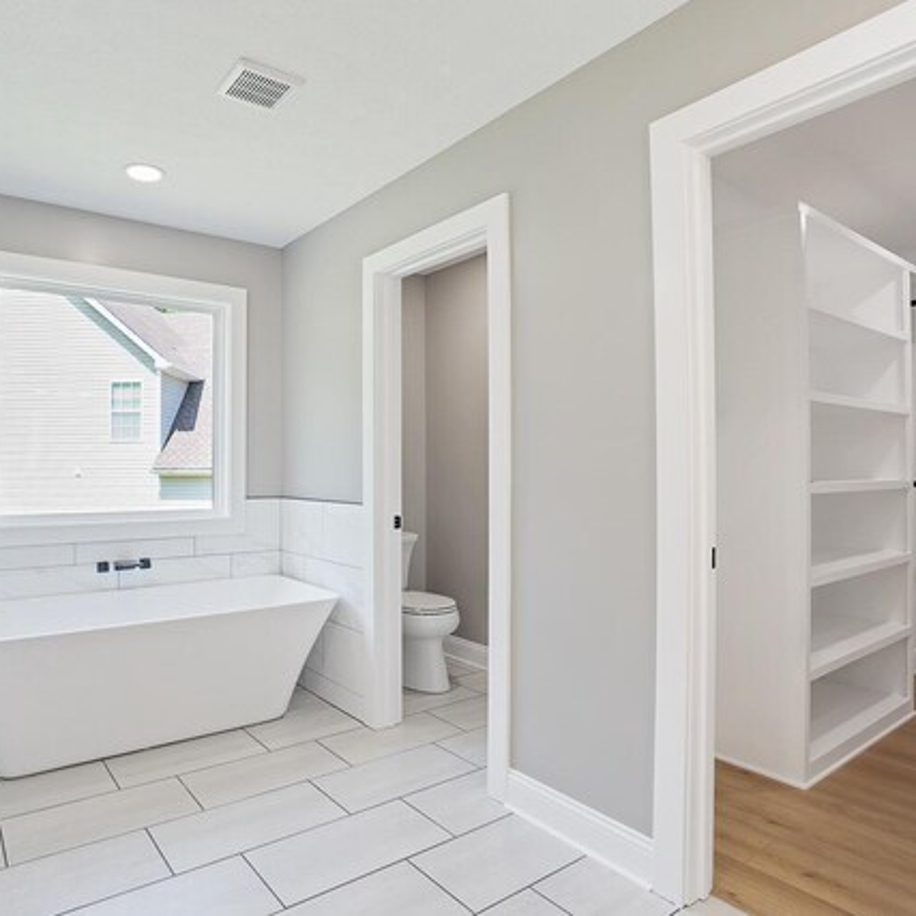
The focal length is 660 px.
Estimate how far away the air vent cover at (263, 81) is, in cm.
219.1
